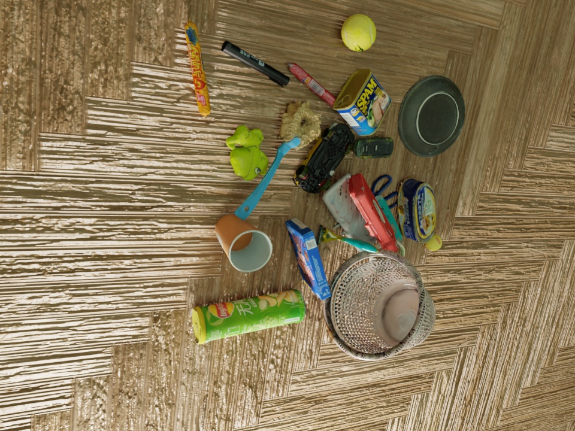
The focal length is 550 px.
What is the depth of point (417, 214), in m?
1.203
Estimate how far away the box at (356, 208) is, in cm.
113.7
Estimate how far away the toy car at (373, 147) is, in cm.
113.0
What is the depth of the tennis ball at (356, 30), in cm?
101.6
